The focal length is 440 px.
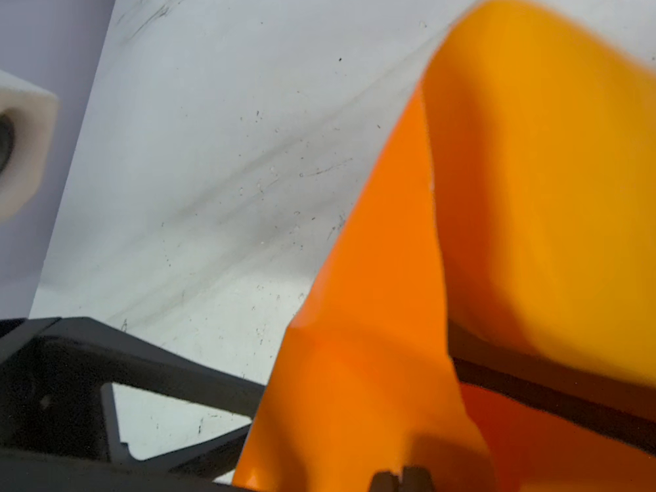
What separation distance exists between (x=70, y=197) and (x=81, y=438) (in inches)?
17.58

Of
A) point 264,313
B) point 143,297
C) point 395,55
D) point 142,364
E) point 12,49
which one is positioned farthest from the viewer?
point 12,49

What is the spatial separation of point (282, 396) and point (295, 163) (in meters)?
0.23

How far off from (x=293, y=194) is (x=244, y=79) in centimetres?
12.7

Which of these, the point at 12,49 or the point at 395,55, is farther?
the point at 12,49

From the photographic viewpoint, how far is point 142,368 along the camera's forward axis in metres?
0.15

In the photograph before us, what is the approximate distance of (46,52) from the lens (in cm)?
57.0

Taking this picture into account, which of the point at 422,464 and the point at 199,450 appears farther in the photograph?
the point at 199,450

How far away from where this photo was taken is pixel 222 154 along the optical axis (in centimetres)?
38.5

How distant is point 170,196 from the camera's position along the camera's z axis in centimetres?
41.9

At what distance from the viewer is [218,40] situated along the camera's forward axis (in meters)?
0.43

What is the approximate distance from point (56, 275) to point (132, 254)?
134 millimetres

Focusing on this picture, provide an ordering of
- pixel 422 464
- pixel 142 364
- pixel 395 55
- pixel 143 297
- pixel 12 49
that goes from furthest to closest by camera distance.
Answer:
pixel 12 49, pixel 143 297, pixel 395 55, pixel 142 364, pixel 422 464

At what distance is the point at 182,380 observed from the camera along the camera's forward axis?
149 mm

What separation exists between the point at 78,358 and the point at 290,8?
0.32 meters

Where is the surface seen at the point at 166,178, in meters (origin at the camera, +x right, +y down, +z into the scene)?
(-0.141, -0.058, 0.429)

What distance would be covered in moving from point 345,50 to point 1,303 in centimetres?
46.6

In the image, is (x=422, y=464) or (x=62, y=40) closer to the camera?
(x=422, y=464)

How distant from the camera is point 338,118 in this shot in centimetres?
31.4

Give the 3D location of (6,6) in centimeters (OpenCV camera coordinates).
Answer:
(-34.3, -24.6, 54.3)

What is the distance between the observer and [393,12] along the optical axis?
11.95 inches

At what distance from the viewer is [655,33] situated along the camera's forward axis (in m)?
0.19

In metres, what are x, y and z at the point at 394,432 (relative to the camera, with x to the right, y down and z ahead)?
(0.015, 0.039, 0.098)
